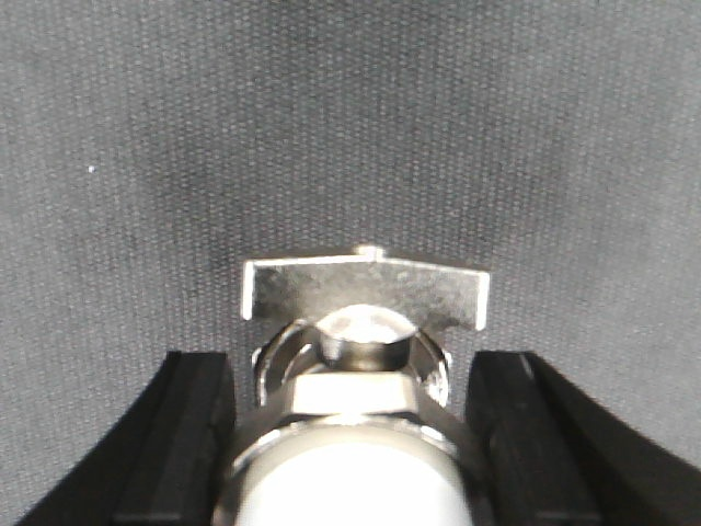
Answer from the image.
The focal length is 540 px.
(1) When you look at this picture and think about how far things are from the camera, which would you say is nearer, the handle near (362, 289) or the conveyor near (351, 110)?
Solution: the handle
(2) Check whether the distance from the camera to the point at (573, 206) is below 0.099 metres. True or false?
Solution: false
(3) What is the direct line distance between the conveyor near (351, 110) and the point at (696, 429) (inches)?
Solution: around 6.0 inches
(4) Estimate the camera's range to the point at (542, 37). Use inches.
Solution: around 5.7 inches
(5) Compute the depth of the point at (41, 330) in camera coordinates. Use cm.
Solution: around 16.7 centimetres
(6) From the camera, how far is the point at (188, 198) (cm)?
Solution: around 15.6 centimetres
